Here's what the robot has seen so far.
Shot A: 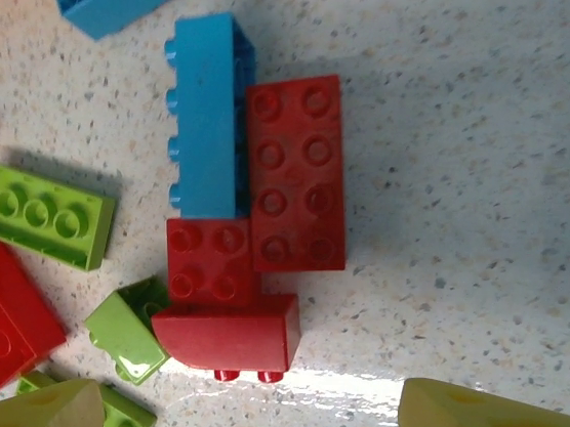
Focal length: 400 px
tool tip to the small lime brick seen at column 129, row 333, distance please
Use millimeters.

roughly 66 millimetres

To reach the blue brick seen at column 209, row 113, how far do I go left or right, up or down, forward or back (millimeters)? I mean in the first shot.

13 millimetres left, 55 millimetres up and 65 millimetres forward.

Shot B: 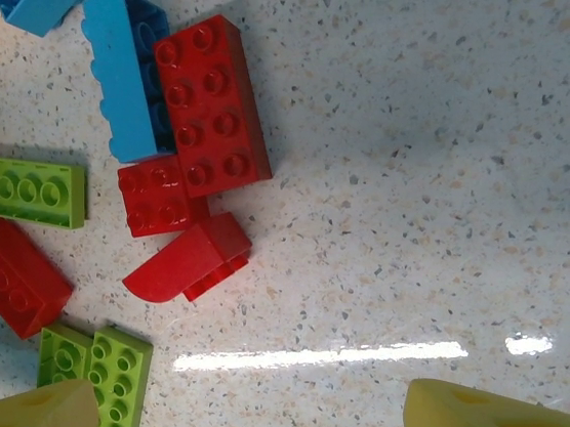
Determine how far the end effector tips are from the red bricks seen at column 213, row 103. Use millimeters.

Estimated at 112 millimetres.

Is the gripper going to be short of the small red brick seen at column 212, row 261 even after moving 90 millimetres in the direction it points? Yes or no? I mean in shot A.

no

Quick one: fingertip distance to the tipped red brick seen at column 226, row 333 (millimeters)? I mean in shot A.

42 millimetres.

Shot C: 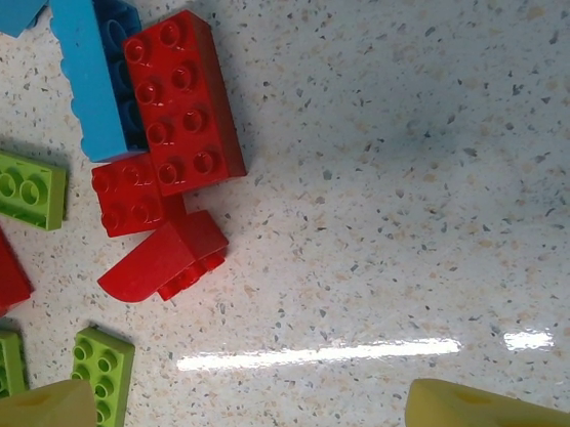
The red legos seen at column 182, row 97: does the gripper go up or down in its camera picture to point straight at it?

Direction: up.

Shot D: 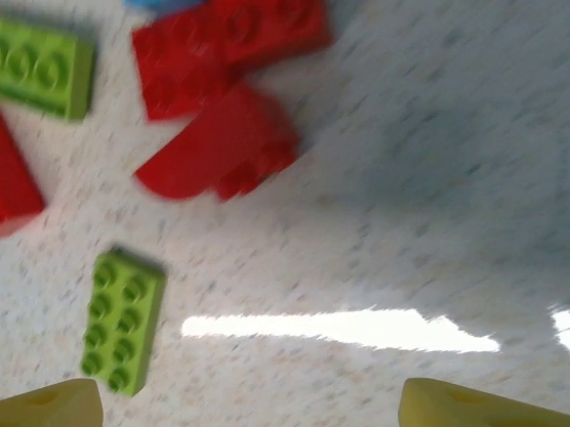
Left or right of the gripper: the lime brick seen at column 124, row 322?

Left, no doubt.

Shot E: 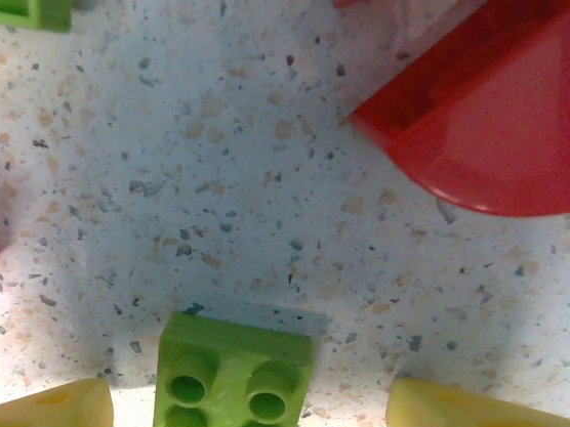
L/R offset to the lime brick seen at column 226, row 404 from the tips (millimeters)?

Roughly 5 millimetres left for the lime brick seen at column 226, row 404.

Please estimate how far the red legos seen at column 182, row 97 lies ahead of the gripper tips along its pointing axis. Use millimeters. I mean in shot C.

Estimated 96 millimetres.

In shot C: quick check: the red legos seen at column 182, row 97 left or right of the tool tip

The answer is left.

